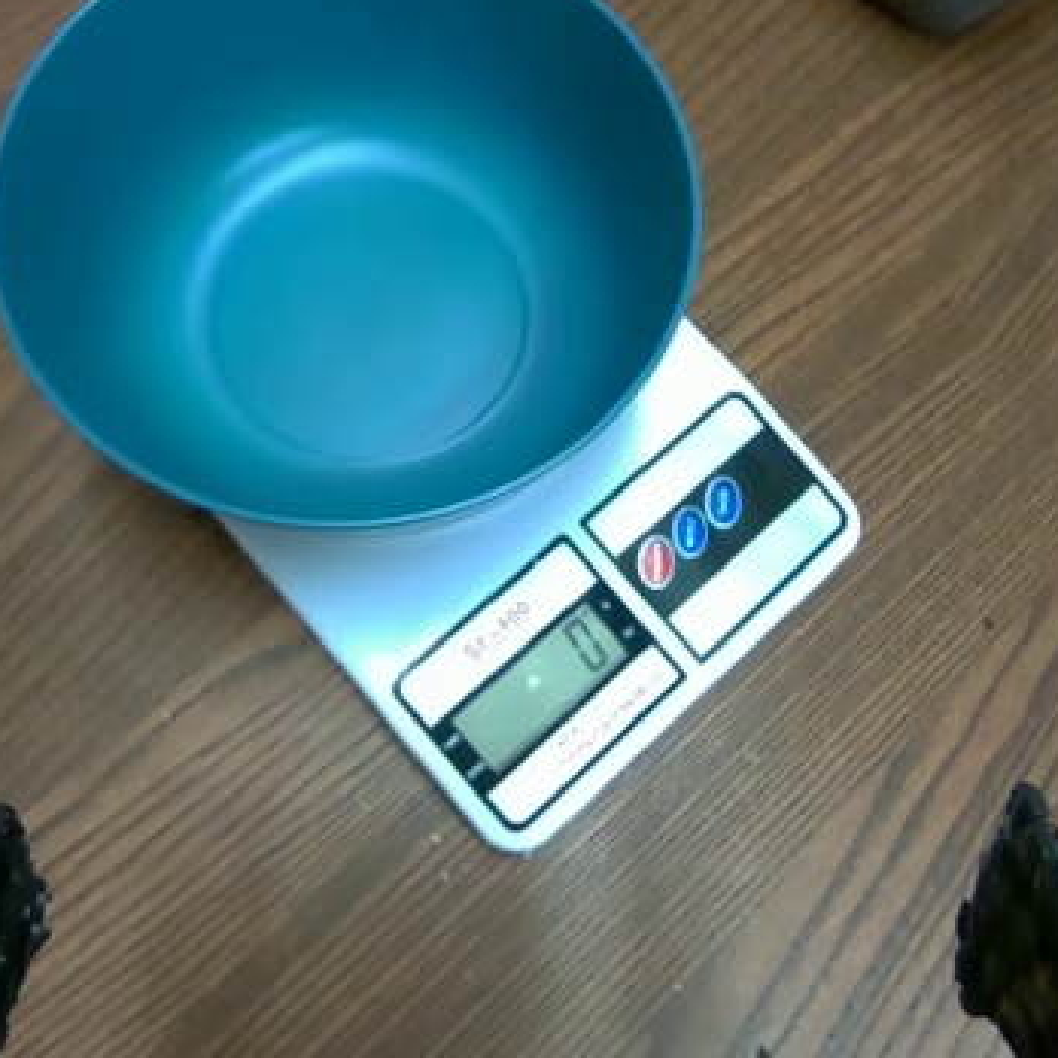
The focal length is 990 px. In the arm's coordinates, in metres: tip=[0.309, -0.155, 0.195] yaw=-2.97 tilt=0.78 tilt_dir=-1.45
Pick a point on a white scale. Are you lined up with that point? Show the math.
White scale: at (533, 621)
Going straight down, the gripper lands at: (479, 847)
Gap right in the image ≈ 0.014 m
Gap up in the image ≈ 0.062 m
Image right, in the arm's axes = (cos(yaw), sin(yaw)) = (cos(-2.97), sin(-2.97)) = (-0.985, -0.171)
Image up, in the arm's axes = (-sin(yaw), cos(yaw)) = (0.171, -0.985)
Move = gap right × image right + gap up × image up = 0.014 × (-0.985, -0.171) + 0.062 × (0.171, -0.985) = (-0.003, -0.063) m
New position = tip + move = (0.309, -0.155) + (-0.003, -0.063) = (0.306, -0.218) m
Length of the move = √((-0.003)² + (-0.063)²) = 0.063 m
Lined up (within 0.02 m)? 0.063 ≥ 0.02, so no
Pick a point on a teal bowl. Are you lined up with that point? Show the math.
Teal bowl: at (345, 196)
Going straight down, the gripper lands at: (479, 847)
Gap right in the image ≈ -0.046 m
Gap up in the image ≈ 0.188 m
Image right, in the arm's axes = (cos(yaw), sin(yaw)) = (cos(-2.97), sin(-2.97)) = (-0.985, -0.171)
Image up, in the arm's axes = (-sin(yaw), cos(yaw)) = (0.171, -0.985)
Move = gap right × image right + gap up × image up = -0.046 × (-0.985, -0.171) + 0.188 × (0.171, -0.985) = (0.077, -0.177) m
New position = tip + move = (0.309, -0.155) + (0.077, -0.177) = (0.386, -0.332) m
Length of the move = √(0.077² + (-0.177)²) = 0.193 m
Lined up (within 0.02 m)? 0.193 ≥ 0.02, so no
